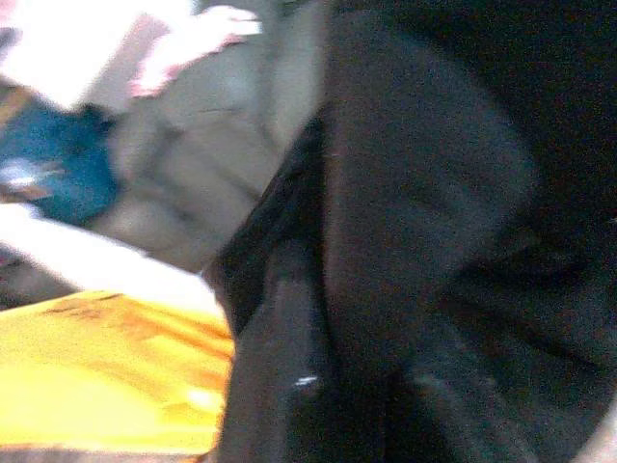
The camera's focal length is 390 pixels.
Give me the range from the camera to the point at column 132, row 191. In millimetres, please. No need to be exact. Spell it out.
Answer:
nine hundred sixty-three millimetres
How far does the point at column 185, row 48 sit from the point at column 141, row 216? In millimetres, please. No need to be exact. Spell it out.
Answer:
four hundred twenty-seven millimetres
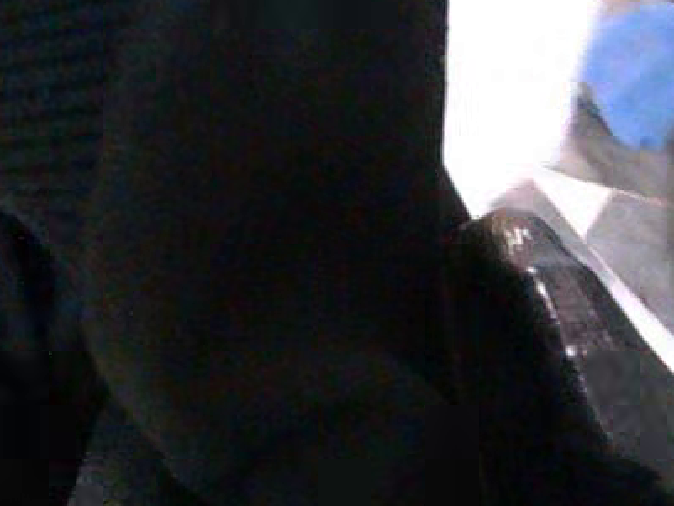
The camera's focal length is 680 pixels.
Give me the range from the camera to the point at column 619, row 163. In millimetres, please. No need to be exact. Spell it out.
Answer:
nine hundred sixteen millimetres
How far does the point at column 105, row 442 sit from the point at column 572, row 286? In millimetres, please. No need to be exact. Spell it out.
Answer:
forty-nine millimetres
